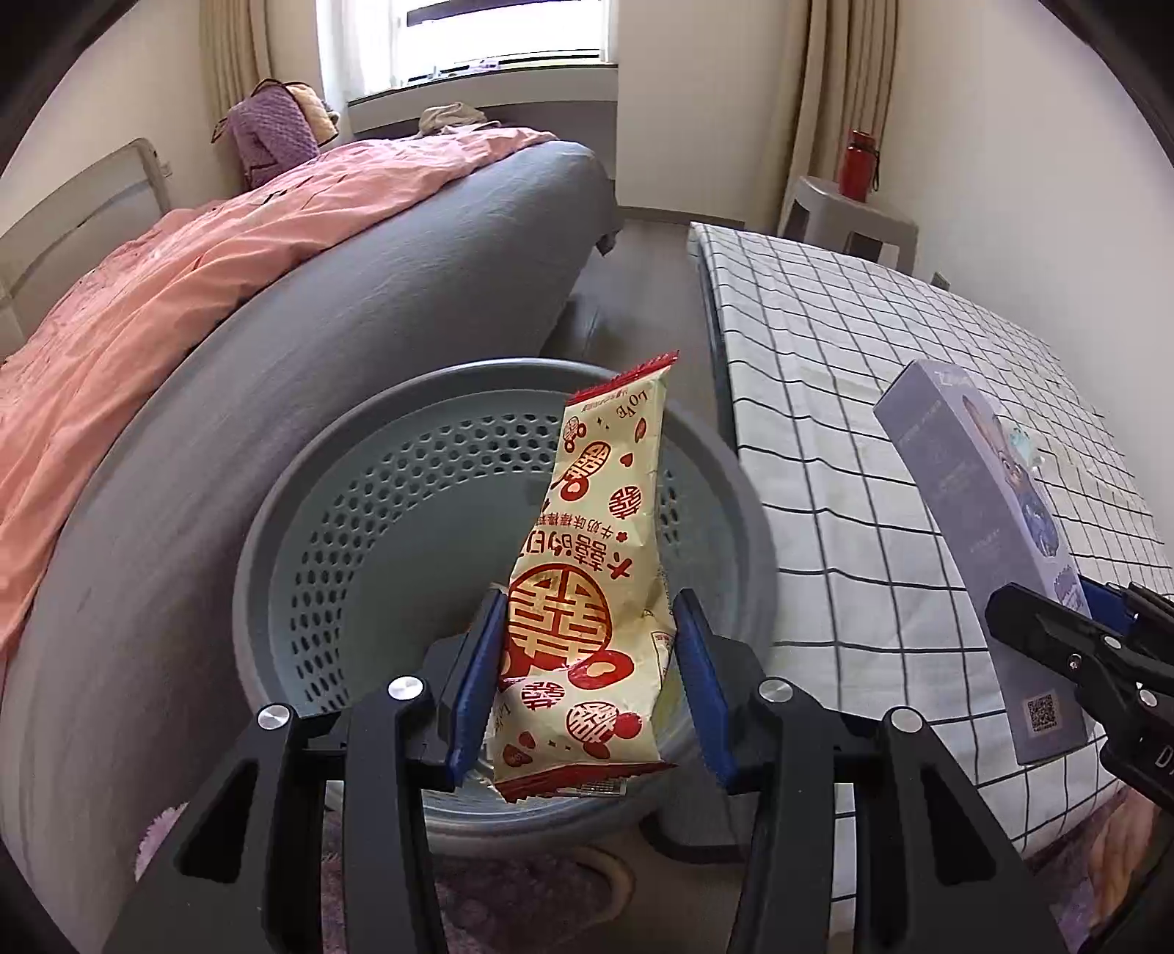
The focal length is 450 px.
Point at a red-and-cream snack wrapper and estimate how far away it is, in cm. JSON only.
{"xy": [588, 630], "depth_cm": 10.9}
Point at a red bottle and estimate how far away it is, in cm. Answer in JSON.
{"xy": [858, 170], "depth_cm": 70.3}
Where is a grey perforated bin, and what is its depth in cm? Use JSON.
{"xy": [376, 544], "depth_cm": 29.4}
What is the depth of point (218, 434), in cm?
23.0
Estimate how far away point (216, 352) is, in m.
0.270
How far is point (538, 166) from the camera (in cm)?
67.2
